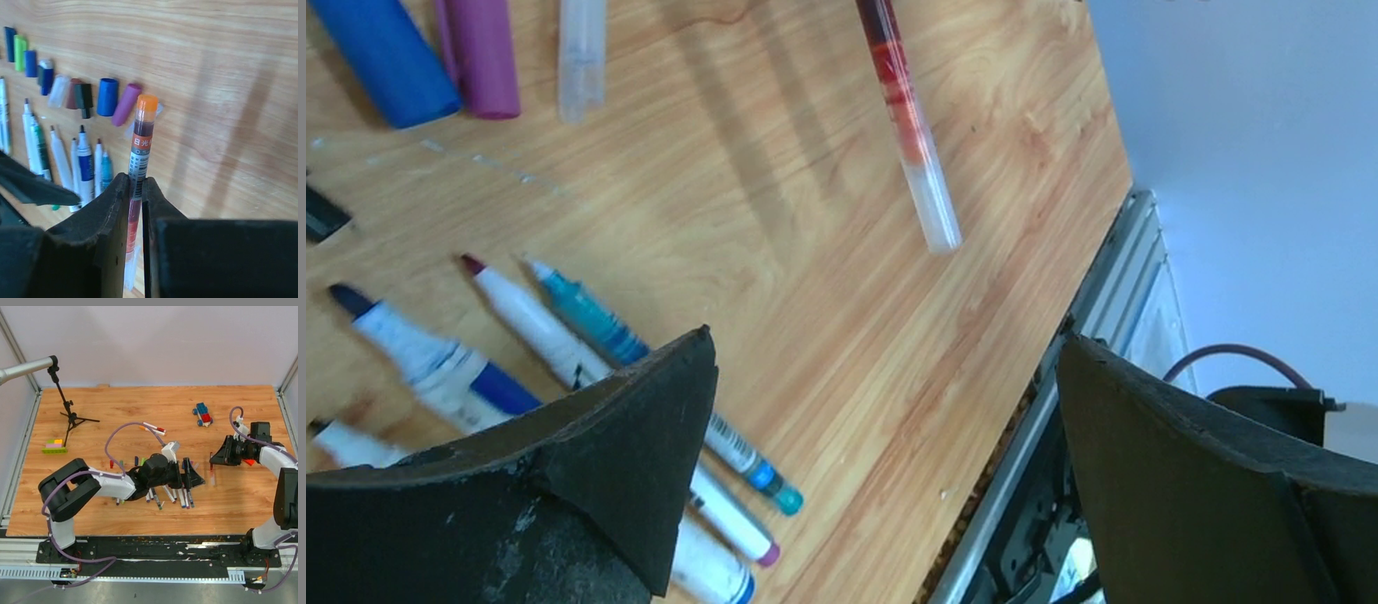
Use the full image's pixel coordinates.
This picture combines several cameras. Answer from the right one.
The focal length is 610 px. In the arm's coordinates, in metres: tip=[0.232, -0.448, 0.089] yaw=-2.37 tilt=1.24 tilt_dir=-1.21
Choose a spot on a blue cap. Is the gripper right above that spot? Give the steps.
Blue cap: pixel (375, 45)
Where the gripper would land: (710, 349)
Offset right in the image ~ -0.096 m
Offset up in the image ~ 0.058 m
Image right, in the arm's axes = (cos(yaw), sin(yaw)) = (cos(-2.37), sin(-2.37)) = (-0.717, -0.697)
Image up, in the arm's axes = (-sin(yaw), cos(yaw)) = (0.697, -0.717)
Move = offset right * image right + offset up * image up = -0.096 * (-0.717, -0.697) + 0.058 * (0.697, -0.717) = (0.109, 0.025) m
Goal = tip + move = (0.232, -0.448) + (0.109, 0.025) = (0.341, -0.423) m
Distance to move = sqrt(0.109**2 + 0.025**2) = 0.112 m
Lined up (within 0.02 m)? 0.112 >= 0.02, so no
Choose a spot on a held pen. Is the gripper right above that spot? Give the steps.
Held pen: pixel (904, 116)
Where the gripper would land: (710, 349)
Offset right in the image ~ 0.013 m
Offset up in the image ~ 0.066 m
Image right, in the arm's axes = (cos(yaw), sin(yaw)) = (cos(-2.37), sin(-2.37)) = (-0.717, -0.697)
Image up, in the arm's axes = (-sin(yaw), cos(yaw)) = (0.697, -0.717)
Move = offset right * image right + offset up * image up = 0.013 * (-0.717, -0.697) + 0.066 * (0.697, -0.717) = (0.037, -0.056) m
Goal = tip + move = (0.232, -0.448) + (0.037, -0.056) = (0.269, -0.504) m
Distance to move = sqrt(0.037**2 + (-0.056)**2) = 0.067 m
Lined up (within 0.02 m)? 0.067 >= 0.02, so no
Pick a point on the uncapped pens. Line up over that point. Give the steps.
Uncapped pens: pixel (536, 321)
Where the gripper would land: (710, 349)
Offset right in the image ~ -0.056 m
Offset up in the image ~ 0.004 m
Image right, in the arm's axes = (cos(yaw), sin(yaw)) = (cos(-2.37), sin(-2.37)) = (-0.717, -0.697)
Image up, in the arm's axes = (-sin(yaw), cos(yaw)) = (0.697, -0.717)
Move = offset right * image right + offset up * image up = -0.056 * (-0.717, -0.697) + 0.004 * (0.697, -0.717) = (0.043, 0.036) m
Goal = tip + move = (0.232, -0.448) + (0.043, 0.036) = (0.275, -0.412) m
Distance to move = sqrt(0.043**2 + 0.036**2) = 0.056 m
Lined up to begin with (within 0.02 m)? 0.056 >= 0.02, so no
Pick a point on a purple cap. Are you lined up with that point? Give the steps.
Purple cap: pixel (473, 23)
Where the gripper would land: (710, 349)
Offset right in the image ~ -0.079 m
Offset up in the image ~ 0.072 m
Image right, in the arm's axes = (cos(yaw), sin(yaw)) = (cos(-2.37), sin(-2.37)) = (-0.717, -0.697)
Image up, in the arm's axes = (-sin(yaw), cos(yaw)) = (0.697, -0.717)
Move = offset right * image right + offset up * image up = -0.079 * (-0.717, -0.697) + 0.072 * (0.697, -0.717) = (0.107, 0.003) m
Goal = tip + move = (0.232, -0.448) + (0.107, 0.003) = (0.339, -0.445) m
Distance to move = sqrt(0.107**2 + 0.003**2) = 0.107 m
Lined up (within 0.02 m)? 0.107 >= 0.02, so no
